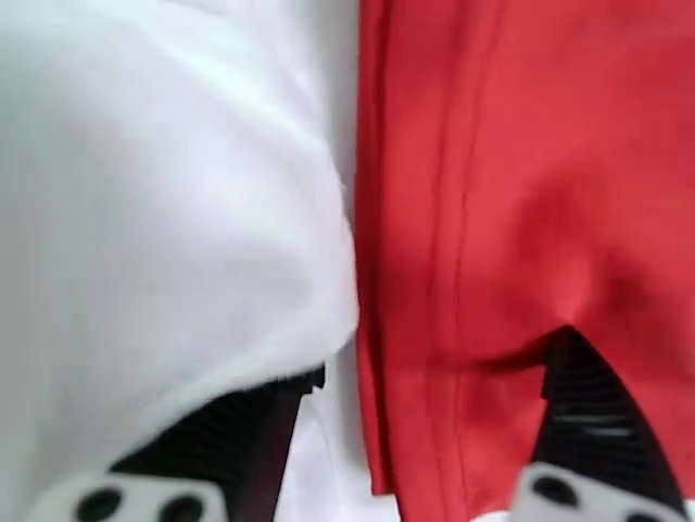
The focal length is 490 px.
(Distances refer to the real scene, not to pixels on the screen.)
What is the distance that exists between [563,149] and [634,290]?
0.043m

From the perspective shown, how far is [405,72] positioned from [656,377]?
0.106 metres

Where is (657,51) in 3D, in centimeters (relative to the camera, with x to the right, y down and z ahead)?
(6.8, -4.6, 10.8)

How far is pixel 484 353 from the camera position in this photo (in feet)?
0.423

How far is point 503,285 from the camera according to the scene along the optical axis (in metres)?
0.122

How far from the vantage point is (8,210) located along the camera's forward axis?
0.357 ft

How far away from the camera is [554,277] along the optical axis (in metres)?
0.125

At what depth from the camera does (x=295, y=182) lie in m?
0.109

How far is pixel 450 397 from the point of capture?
0.425 feet

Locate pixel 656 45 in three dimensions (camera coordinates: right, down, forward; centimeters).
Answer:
(6.8, -4.7, 10.7)

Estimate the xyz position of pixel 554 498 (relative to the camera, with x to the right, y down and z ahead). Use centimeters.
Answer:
(3.4, 3.9, 8.1)

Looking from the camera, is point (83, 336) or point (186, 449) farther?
point (83, 336)

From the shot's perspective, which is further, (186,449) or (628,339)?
(628,339)

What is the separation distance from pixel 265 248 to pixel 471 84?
5.8 centimetres

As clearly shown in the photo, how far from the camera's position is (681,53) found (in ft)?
0.352

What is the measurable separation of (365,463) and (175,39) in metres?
0.121

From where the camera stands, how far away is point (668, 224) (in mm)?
118

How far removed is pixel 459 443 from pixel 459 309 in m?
0.041

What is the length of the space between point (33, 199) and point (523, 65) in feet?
0.363

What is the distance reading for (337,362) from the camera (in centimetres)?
13.0
